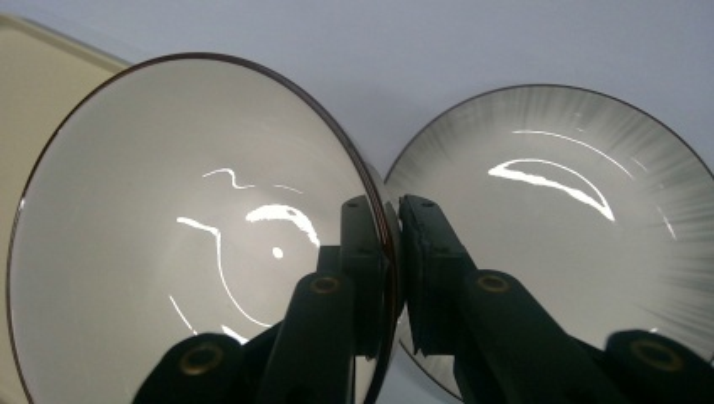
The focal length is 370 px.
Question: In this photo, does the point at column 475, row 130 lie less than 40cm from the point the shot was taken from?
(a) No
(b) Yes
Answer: (b)

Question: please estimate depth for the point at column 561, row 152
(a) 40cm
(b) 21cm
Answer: (b)

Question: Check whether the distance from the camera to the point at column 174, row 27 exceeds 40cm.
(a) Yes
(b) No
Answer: (b)

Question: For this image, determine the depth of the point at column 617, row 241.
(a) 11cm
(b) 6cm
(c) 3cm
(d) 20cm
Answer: (d)

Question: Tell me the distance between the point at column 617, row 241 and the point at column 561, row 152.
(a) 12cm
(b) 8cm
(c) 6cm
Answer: (c)

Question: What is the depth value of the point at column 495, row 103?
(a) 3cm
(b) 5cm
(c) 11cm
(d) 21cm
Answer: (d)

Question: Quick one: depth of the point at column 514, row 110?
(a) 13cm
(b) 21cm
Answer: (b)

